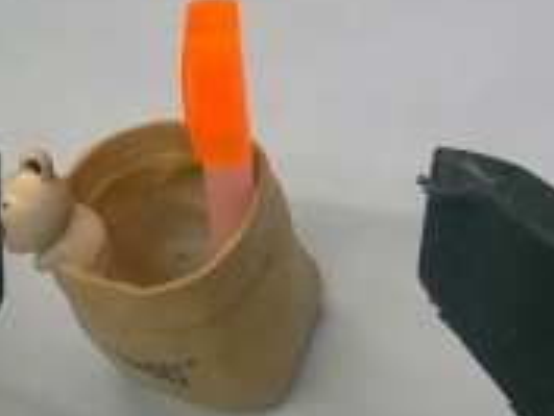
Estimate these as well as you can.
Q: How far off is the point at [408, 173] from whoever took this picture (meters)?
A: 0.284 m
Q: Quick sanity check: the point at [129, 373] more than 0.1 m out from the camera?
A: yep
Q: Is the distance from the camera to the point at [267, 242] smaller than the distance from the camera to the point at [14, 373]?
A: yep
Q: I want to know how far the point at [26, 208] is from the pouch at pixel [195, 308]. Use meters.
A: 0.055 m
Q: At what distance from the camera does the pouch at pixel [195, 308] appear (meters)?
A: 0.187 m
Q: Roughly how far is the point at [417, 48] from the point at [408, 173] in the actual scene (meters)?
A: 0.079 m
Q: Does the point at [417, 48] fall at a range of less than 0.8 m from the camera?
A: yep
